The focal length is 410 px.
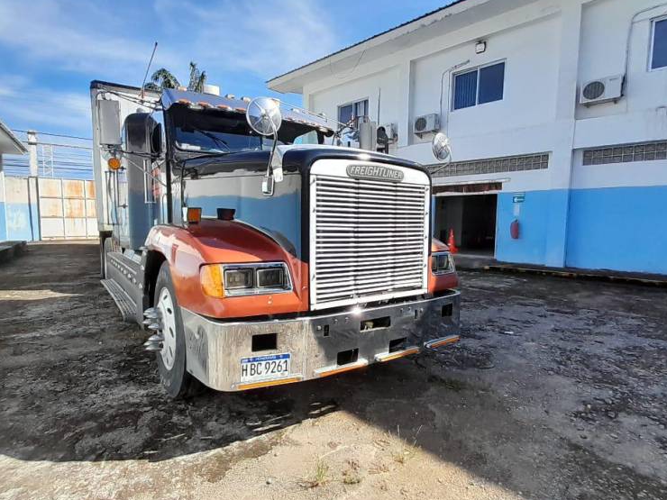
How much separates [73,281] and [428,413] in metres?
8.07

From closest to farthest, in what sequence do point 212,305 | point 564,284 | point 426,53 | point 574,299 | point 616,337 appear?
1. point 212,305
2. point 616,337
3. point 574,299
4. point 564,284
5. point 426,53

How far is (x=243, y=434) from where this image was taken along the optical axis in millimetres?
2663

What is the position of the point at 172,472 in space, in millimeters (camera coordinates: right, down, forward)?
(-893, 1230, 2244)

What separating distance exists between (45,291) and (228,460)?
6762 mm

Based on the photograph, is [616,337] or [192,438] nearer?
[192,438]

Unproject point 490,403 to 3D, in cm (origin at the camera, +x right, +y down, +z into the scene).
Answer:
(119, 116, 321)

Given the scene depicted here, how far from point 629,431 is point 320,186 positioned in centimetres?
261

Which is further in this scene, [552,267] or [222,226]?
[552,267]

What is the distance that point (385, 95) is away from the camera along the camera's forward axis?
13979 millimetres

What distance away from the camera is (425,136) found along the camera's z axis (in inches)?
515

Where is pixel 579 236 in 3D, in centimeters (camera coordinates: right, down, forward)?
(587, -33, 1023)

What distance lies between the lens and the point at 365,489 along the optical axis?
217cm

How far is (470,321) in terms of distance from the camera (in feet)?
18.3

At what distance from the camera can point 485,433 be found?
276cm

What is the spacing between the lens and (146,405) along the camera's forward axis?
2.97m

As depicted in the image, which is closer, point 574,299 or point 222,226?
point 222,226

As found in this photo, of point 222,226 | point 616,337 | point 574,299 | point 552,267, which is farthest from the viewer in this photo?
point 552,267

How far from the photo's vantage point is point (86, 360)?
3.86 m

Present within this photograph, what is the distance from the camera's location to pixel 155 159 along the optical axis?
4143 millimetres

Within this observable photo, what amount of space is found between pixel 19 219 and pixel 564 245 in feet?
74.2

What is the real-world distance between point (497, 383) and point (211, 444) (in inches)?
94.0

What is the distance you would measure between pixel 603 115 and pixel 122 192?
10.2 meters
